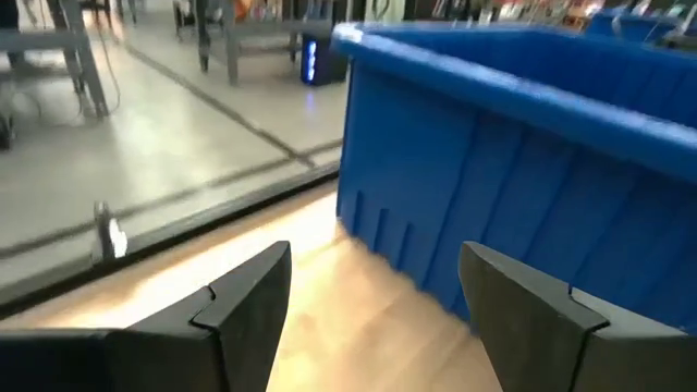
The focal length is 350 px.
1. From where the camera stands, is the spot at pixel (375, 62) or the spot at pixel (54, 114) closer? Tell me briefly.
Going with the spot at pixel (375, 62).
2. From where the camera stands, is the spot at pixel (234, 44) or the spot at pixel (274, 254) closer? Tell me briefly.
Going with the spot at pixel (274, 254).
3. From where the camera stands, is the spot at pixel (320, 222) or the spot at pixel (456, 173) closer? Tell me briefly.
Going with the spot at pixel (456, 173).
